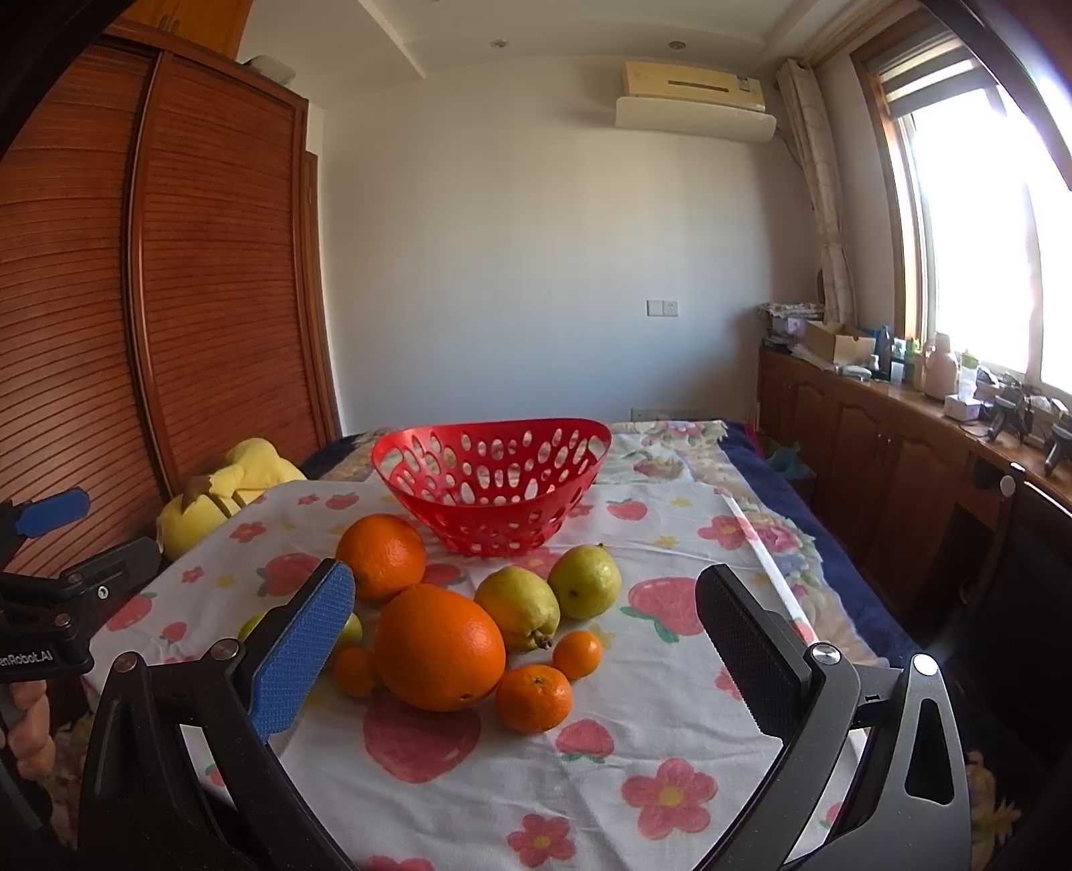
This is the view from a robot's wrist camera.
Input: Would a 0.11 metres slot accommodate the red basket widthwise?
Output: no
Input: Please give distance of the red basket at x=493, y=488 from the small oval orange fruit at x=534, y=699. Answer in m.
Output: 0.331 metres
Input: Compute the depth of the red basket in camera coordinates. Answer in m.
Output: 0.519 metres
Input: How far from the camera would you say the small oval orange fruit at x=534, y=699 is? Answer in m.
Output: 0.203 metres
